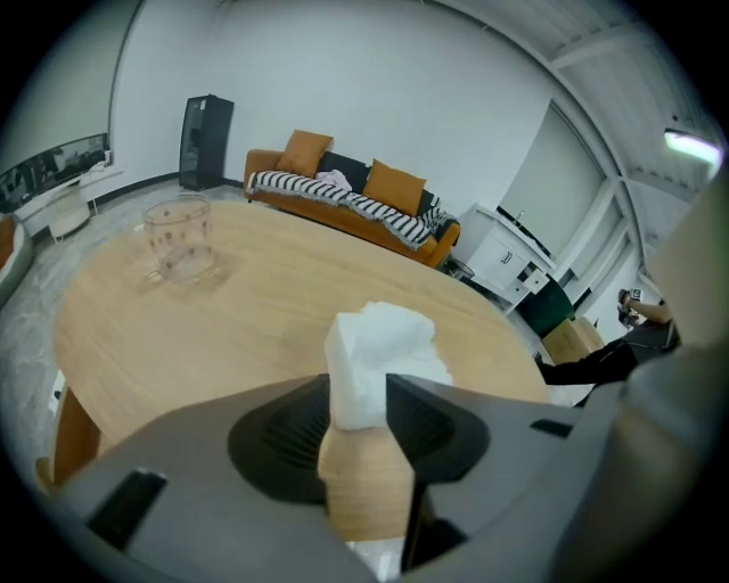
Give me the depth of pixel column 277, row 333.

6.7 inches

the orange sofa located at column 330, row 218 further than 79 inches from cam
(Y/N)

N

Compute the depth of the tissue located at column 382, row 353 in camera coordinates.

4.6 inches

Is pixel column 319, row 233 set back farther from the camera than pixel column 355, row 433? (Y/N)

Y

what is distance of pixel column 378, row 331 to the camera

4.7 inches

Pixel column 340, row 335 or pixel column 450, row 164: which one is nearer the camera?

pixel column 340, row 335

